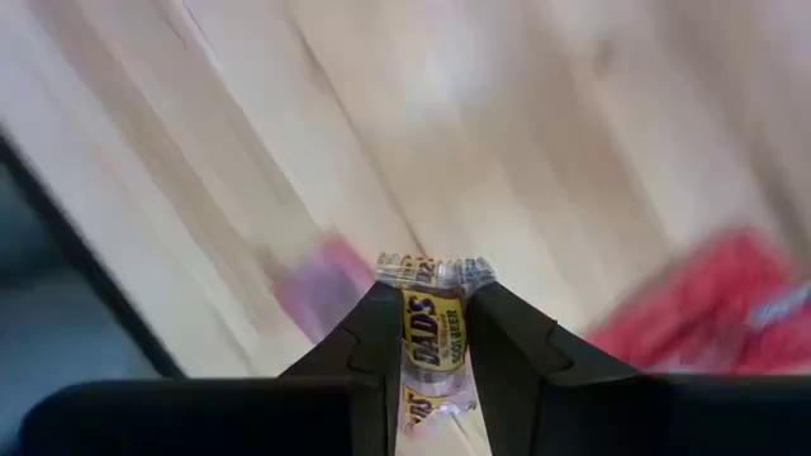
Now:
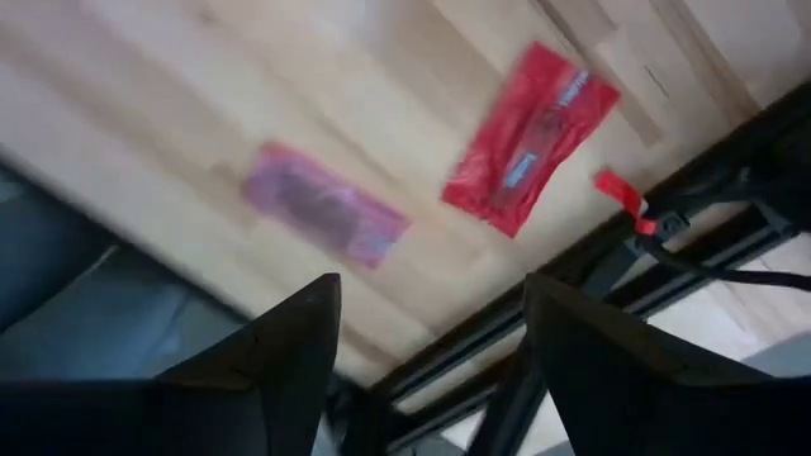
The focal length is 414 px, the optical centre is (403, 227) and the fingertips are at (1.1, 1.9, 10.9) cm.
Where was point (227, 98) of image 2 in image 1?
[302, 174]
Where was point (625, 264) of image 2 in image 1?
out of view
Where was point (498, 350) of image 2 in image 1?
out of view
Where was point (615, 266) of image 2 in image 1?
out of view
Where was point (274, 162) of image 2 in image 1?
[331, 270]
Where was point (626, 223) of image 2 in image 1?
out of view
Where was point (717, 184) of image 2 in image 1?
out of view
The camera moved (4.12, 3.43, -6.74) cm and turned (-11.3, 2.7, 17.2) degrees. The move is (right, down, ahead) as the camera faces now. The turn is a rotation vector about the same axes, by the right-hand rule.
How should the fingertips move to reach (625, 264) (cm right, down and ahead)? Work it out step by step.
Match in image 1: out of view, so can't triangulate
Estimated depth ≈ 26.2 cm
Right of the camera = (x - centre x) · depth / focal length = (625 - 403) · 26.2 / 414 = 14.0 cm
Down from the camera = (y - centre y) · depth / focal length = (264 - 227) · 26.2 / 414 = 2.3 cm
Offset = (right, down, depth) - fingertips = (14.0, 2.3, 26.2) - (1.1, 1.9, 10.9) = (12.9, 0.4, 15.3) cm
Between the fingers? no
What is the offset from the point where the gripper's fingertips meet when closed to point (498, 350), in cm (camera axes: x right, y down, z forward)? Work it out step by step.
Match in image 1: out of view, so can't triangulate
Estimated depth ≈ 33.4 cm
Right of the camera = (x - centre x) · depth / focal length = (498 - 403) · 33.4 / 414 = 7.7 cm
Down from the camera = (y - centre y) · depth / focal length = (350 - 227) · 33.4 / 414 = 9.9 cm
Offset = (right, down, depth) - fingertips = (7.7, 9.9, 33.4) - (1.1, 1.9, 10.9) = (6.6, 8.0, 22.5) cm
Between the fingers? no
